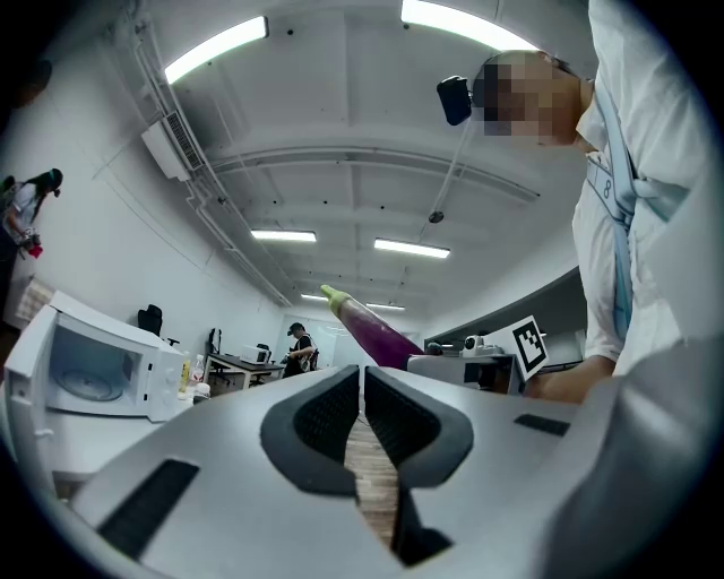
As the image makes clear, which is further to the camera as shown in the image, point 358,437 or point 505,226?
point 505,226

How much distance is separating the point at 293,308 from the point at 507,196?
260.15 inches

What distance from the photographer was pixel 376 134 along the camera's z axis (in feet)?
5.300

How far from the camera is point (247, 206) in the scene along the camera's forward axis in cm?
303.5

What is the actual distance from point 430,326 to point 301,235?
16.488 feet

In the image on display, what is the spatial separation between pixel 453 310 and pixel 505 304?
1800mm

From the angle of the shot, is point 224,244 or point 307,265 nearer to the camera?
point 224,244

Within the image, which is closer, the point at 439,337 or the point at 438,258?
the point at 438,258

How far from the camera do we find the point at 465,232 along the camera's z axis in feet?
9.930

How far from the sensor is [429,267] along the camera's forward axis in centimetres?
440.5

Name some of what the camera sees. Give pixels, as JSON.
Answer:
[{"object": "microwave", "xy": [92, 363]}]

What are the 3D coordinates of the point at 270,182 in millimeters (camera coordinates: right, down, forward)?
(-1611, -1837, 2526)

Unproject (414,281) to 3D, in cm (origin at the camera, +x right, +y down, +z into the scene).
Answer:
(164.6, -17.8, 525.3)

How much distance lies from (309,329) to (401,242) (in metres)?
4.633

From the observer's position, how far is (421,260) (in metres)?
4.173

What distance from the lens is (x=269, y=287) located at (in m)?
4.838

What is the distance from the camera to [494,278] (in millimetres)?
3018

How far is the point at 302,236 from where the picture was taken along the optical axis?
8.541 ft
